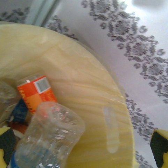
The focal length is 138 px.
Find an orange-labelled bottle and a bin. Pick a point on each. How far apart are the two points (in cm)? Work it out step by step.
Orange-labelled bottle: pixel (36, 93), depth ~ 25.6 cm
Bin: pixel (87, 87), depth ~ 28.0 cm
Offset across the image ~ 9.6 cm
Depth offset = 28.0 - 25.6 = 2.4 cm
Total distance = sqrt(offset across the image**2 + depth offset**2) = sqrt(9.6**2 + 2.4**2) = 9.9 cm
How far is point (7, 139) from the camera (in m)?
0.09
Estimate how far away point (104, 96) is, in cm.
26.6
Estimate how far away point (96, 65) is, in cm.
25.2
